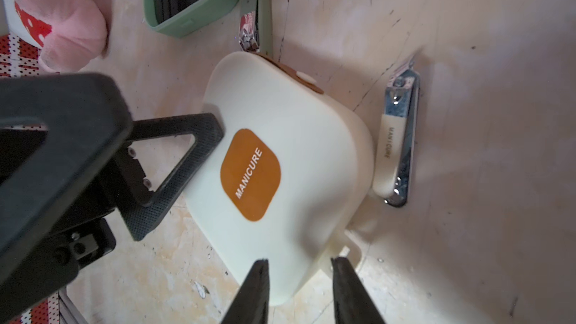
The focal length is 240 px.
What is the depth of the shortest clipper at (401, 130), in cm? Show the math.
True span: about 1.4 cm
Edges: (380, 128), (414, 132)
Span in pixels = sqrt((414 - 380)^2 + (132 - 128)^2) = 34 px
Depth = focal length * true span / span in pixels = 240 * 1.4 / 34 = 9.9 cm
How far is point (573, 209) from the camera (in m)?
0.081
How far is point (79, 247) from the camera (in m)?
0.130
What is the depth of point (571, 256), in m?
0.081
